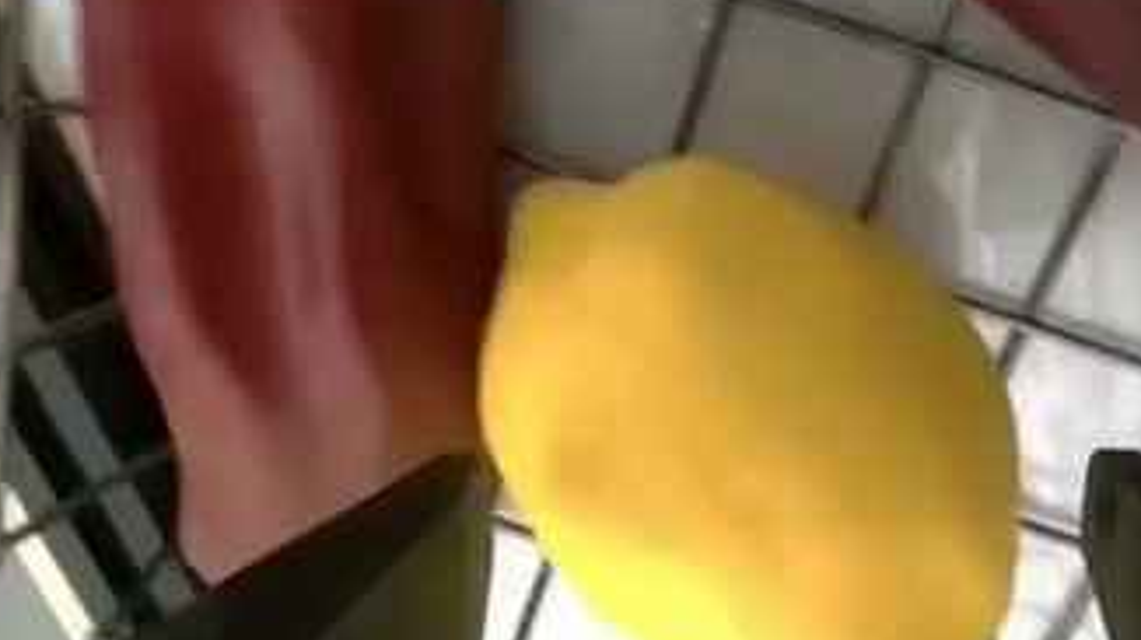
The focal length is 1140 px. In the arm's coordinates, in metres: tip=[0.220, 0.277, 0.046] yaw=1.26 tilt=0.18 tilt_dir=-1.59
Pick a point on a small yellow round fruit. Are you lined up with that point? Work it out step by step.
Small yellow round fruit: at (736, 393)
Going straight down, the gripper lands at: (796, 457)
Gap right in the picture ≈ -0.007 m
Gap up in the picture ≈ 0.006 m
Picture right, in the arm's axes = (cos(yaw), sin(yaw)) = (cos(1.26), sin(1.26)) = (0.306, 0.952)
Picture up, in the arm's axes = (-sin(yaw), cos(yaw)) = (-0.952, 0.306)
Move = gap right · picture right + gap up · picture up = -0.007 · (0.306, 0.952) + 0.006 · (-0.952, 0.306) = (-0.008, -0.005) m
Target = tip + move = (0.220, 0.277) + (-0.008, -0.005) = (0.212, 0.272) m
Distance to move = √((-0.008)² + (-0.005)²) = 0.009 m
Lined up (within 0.02 m)? 0.009 < 0.02, so yes
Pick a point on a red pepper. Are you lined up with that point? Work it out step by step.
Red pepper: at (288, 1)
Going straight down, the gripper lands at: (796, 457)
Gap right in the picture ≈ -0.055 m
Gap up in the picture ≈ 0.044 m
Picture right, in the arm's axes = (cos(yaw), sin(yaw)) = (cos(1.26), sin(1.26)) = (0.306, 0.952)
Picture up, in the arm's axes = (-sin(yaw), cos(yaw)) = (-0.952, 0.306)
Move = gap right · picture right + gap up · picture up = -0.055 · (0.306, 0.952) + 0.044 · (-0.952, 0.306) = (-0.059, -0.039) m
Target = tip + move = (0.220, 0.277) + (-0.059, -0.039) = (0.161, 0.238) m
Distance to move = √((-0.059)² + (-0.039)²) = 0.071 m
Lined up (within 0.02 m)? 0.071 ≥ 0.02, so no
